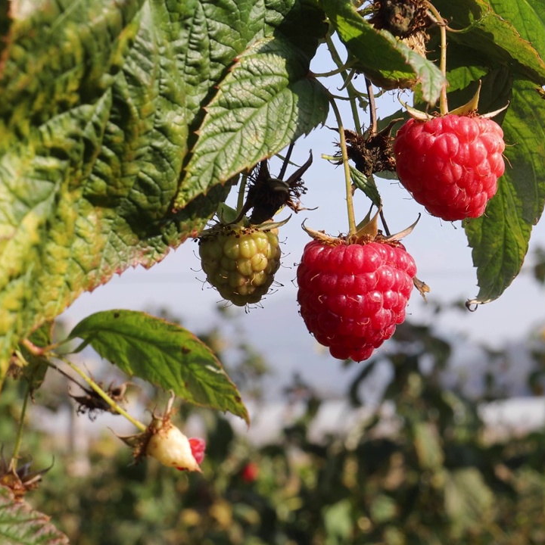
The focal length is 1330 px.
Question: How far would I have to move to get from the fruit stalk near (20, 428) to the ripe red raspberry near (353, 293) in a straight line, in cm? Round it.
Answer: 7

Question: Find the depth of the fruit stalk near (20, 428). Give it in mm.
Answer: 242

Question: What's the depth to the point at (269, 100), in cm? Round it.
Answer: 21

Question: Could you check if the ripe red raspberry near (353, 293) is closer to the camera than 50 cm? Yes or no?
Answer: yes

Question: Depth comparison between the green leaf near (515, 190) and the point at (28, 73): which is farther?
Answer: green leaf near (515, 190)

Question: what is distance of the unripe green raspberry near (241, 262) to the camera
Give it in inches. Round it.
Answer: 9

